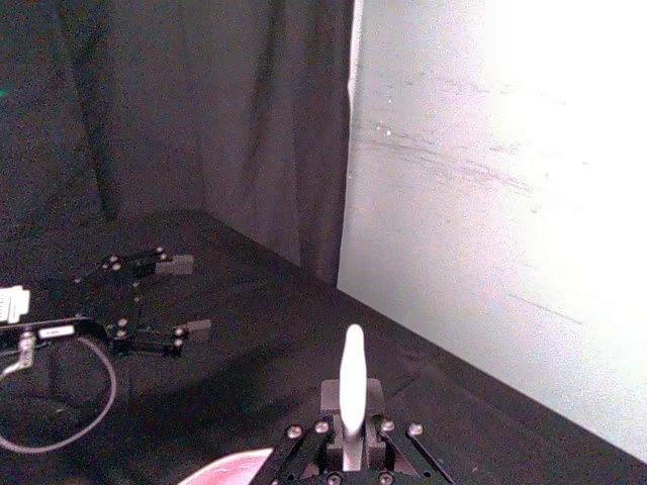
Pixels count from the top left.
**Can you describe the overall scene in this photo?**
A black gripper at the bottom holds a slim white object upright above a dark cloth-covered surface, with part of a pink item at the lower edge. Another black robot gripper with a cable is on the left. Dark curtains hang behind, and a pale panel stands on the right.

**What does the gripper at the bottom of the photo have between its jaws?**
A slim white object with a rounded tip

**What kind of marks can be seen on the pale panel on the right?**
Dark scuffs and scratches

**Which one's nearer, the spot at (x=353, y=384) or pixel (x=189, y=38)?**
spot at (x=353, y=384)

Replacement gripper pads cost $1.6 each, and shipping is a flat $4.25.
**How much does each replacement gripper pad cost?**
$1.6

